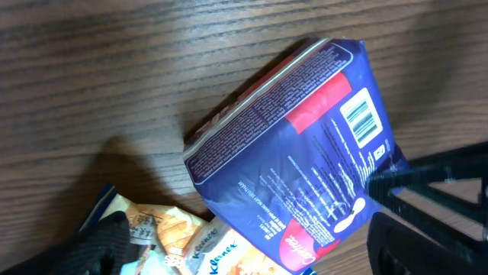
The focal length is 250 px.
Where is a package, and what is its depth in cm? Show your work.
Location: (285, 153)
Edge pixels: (225, 221), (380, 96)
Size in pixels = sqrt((380 - 225)^2 + (221 - 96)^2) = 199 px
Actual size: about 11.4 cm
Distance from the camera = focal length * actual size / size in pixels = 250 * 11.4 / 199 = 14.3 cm
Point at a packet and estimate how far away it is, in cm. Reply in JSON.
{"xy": [221, 252], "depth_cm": 17.8}
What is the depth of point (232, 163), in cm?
13.5
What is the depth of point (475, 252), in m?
0.124
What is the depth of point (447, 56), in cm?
21.3
